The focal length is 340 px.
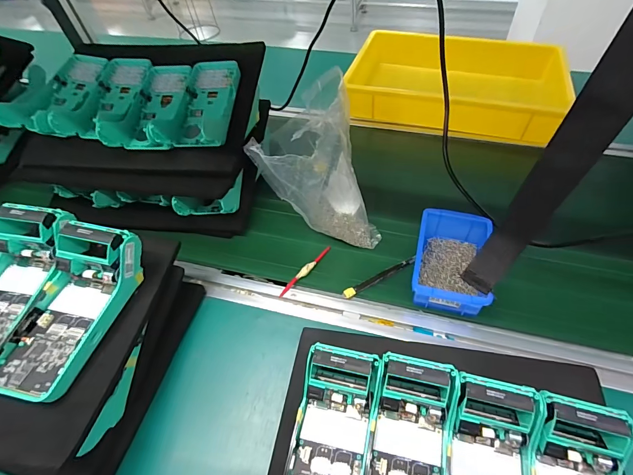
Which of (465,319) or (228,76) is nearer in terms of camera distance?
(465,319)

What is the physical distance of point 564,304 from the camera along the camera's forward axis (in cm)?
49.5

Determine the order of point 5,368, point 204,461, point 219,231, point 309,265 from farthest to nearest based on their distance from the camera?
point 219,231, point 309,265, point 204,461, point 5,368

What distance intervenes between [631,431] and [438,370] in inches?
6.62

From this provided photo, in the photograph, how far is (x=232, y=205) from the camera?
1.740 ft

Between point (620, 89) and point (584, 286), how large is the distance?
46.4cm

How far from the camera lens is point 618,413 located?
11.18 inches

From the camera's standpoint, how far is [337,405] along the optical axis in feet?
1.195

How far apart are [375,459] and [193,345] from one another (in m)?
0.256

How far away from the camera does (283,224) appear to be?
1.859 feet

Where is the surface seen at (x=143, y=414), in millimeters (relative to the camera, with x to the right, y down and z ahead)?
(-196, 203, 398)

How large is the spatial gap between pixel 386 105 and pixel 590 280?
48.2 centimetres

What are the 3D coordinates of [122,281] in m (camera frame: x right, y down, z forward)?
(-0.208, 0.047, 0.378)

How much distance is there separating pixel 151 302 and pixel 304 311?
191 millimetres

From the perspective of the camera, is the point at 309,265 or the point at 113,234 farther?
the point at 309,265

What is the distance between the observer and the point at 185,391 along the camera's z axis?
41.2cm

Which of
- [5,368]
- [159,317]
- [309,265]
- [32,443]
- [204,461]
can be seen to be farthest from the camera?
[309,265]

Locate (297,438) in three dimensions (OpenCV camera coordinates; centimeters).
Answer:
(-1.9, 20.7, 34.6)

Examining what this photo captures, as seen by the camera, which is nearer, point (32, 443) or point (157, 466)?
point (32, 443)

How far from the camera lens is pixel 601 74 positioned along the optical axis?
0.143 metres

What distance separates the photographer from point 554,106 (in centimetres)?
63.2

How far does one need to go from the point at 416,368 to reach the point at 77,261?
0.376m

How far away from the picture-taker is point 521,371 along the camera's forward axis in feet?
1.317
